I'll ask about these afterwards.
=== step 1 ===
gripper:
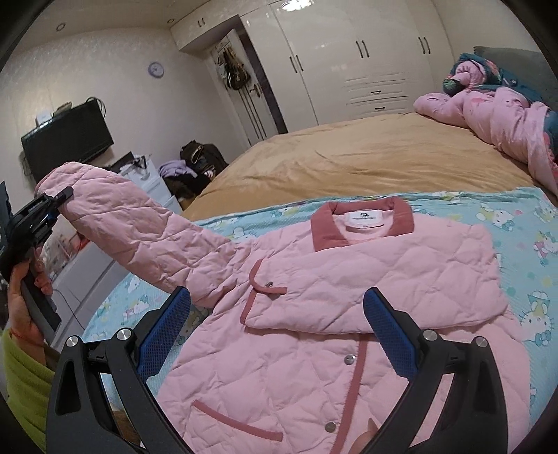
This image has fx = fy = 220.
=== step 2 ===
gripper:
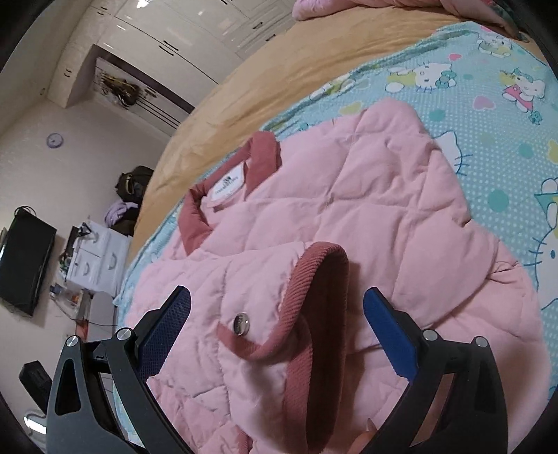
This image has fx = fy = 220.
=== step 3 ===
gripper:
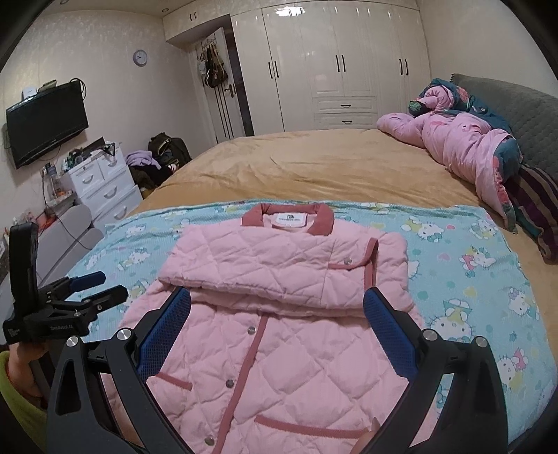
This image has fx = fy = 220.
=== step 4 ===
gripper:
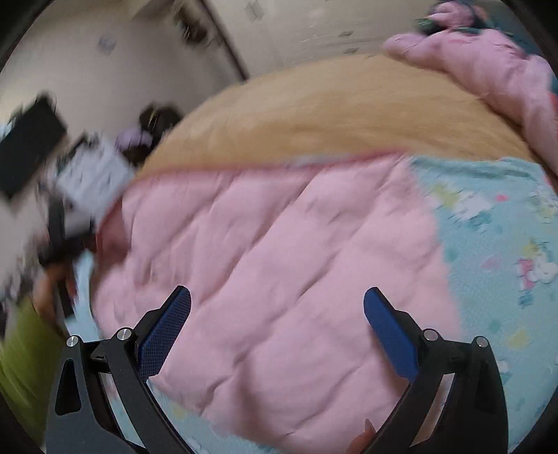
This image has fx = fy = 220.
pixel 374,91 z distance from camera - 21 inches
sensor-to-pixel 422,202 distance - 10 inches
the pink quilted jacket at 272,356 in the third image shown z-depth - 11 inches
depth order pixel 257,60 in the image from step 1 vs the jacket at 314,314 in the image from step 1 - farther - pixel 257,60 in the image from step 1
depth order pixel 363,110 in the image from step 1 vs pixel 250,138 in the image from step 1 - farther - pixel 250,138 in the image from step 1
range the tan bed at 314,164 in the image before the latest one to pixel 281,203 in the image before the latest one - 15 inches
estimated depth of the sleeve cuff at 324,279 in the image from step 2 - 5 inches
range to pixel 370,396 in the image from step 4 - 5 inches
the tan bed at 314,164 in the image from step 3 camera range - 36 inches
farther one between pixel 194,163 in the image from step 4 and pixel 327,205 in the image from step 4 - pixel 194,163 in the image from step 4
